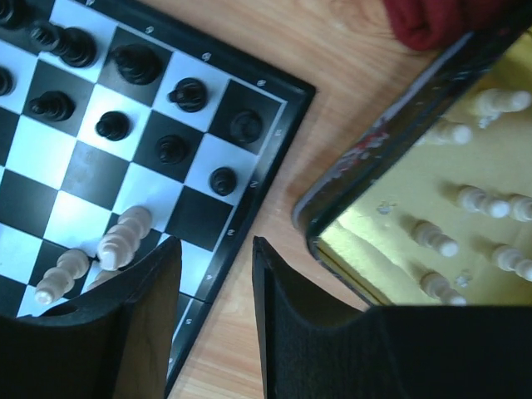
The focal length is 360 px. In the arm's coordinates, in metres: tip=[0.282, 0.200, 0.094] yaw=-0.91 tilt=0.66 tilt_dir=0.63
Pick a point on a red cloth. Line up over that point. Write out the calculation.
Red cloth: pixel (431, 22)
Spot straight below the gripper: (217, 210)
Offset right in the picture ≈ 0.103 m
Offset up in the picture ≈ 0.097 m
Picture right, in the arm's axes = (cos(yaw), sin(yaw)) = (cos(-0.91), sin(-0.91)) = (0.614, -0.790)
Picture up, in the arm's axes = (-sin(yaw), cos(yaw)) = (0.790, 0.614)
Move = offset right × picture right + offset up × picture up = 0.103 × (0.614, -0.790) + 0.097 × (0.790, 0.614) = (0.140, -0.022) m
New position = tip + move = (0.282, 0.200) + (0.140, -0.022) = (0.422, 0.178) m
Distance to move = √(0.140² + (-0.022)²) = 0.142 m
Lined up to begin with (within 0.02 m)? 0.142 ≥ 0.02, so no
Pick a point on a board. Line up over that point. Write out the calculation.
Board: pixel (34, 183)
Spot straight below the gripper: (217, 210)
Offset right in the picture ≈ -0.103 m
Offset up in the picture ≈ 0.016 m
Picture right, in the arm's axes = (cos(yaw), sin(yaw)) = (cos(-0.91), sin(-0.91)) = (0.614, -0.790)
Picture up, in the arm's axes = (-sin(yaw), cos(yaw)) = (0.790, 0.614)
Move = offset right × picture right + offset up × picture up = -0.103 × (0.614, -0.790) + 0.016 × (0.790, 0.614) = (-0.051, 0.091) m
New position = tip + move = (0.282, 0.200) + (-0.051, 0.091) = (0.231, 0.291) m
Distance to move = √((-0.051)² + 0.091²) = 0.104 m
Lined up to begin with (within 0.02 m)? 0.104 ≥ 0.02, so no
